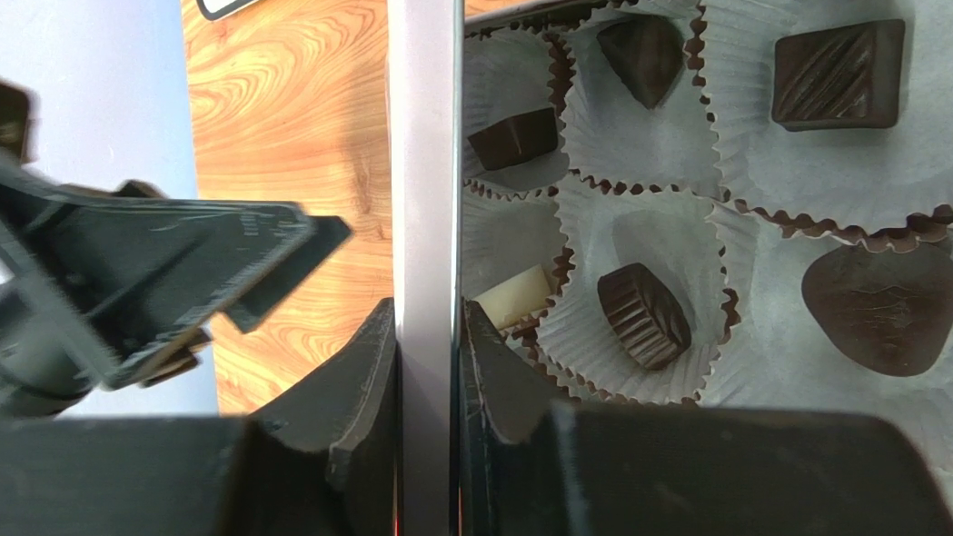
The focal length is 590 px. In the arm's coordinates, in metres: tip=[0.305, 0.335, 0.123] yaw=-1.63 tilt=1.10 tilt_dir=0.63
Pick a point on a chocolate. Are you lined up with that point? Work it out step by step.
Chocolate: pixel (639, 302)
Spot straight below the gripper: (657, 272)
Gap right in the picture ~ -0.004 m
Gap up in the picture ~ -0.011 m
Picture right, in the arm's axes = (cos(yaw), sin(yaw)) = (cos(-1.63), sin(-1.63)) = (-0.059, -0.998)
Picture up, in the arm's axes = (-sin(yaw), cos(yaw)) = (0.998, -0.059)
Move = gap right * picture right + gap up * picture up = -0.004 * (-0.059, -0.998) + (-0.011) * (0.998, -0.059) = (-0.011, 0.005) m
New position = tip + move = (0.305, 0.335) + (-0.011, 0.005) = (0.294, 0.340) m
Distance to move = sqrt((-0.011)**2 + 0.005**2) = 0.012 m
Lined up (within 0.02 m)? 0.012 < 0.02, so yes
